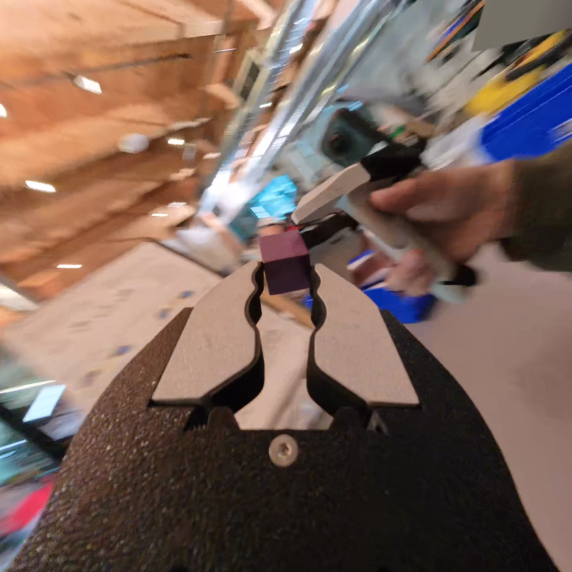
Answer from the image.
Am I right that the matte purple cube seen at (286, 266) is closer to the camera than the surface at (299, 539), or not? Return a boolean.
False
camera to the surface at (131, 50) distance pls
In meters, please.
2.622
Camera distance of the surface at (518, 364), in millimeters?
274
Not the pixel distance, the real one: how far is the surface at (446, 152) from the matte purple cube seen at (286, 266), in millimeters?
1396
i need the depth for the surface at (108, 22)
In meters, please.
1.977
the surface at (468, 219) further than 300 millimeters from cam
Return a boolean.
False
